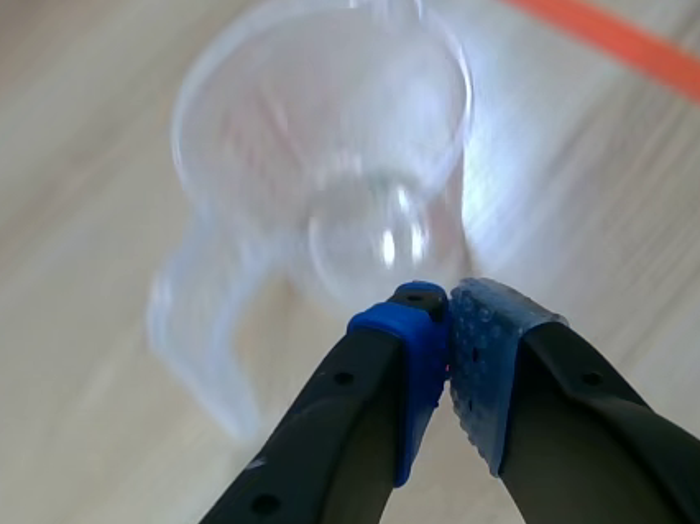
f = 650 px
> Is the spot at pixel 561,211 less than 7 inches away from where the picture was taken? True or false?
False.
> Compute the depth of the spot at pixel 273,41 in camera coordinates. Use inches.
Looks like 13.0 inches.
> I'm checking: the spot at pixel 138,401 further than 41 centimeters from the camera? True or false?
False.
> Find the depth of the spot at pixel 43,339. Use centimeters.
Close to 29.0 centimeters.
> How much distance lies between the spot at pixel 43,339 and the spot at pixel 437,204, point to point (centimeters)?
I get 18.1 centimeters.
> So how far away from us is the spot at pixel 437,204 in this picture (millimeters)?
It's 272 millimeters away.
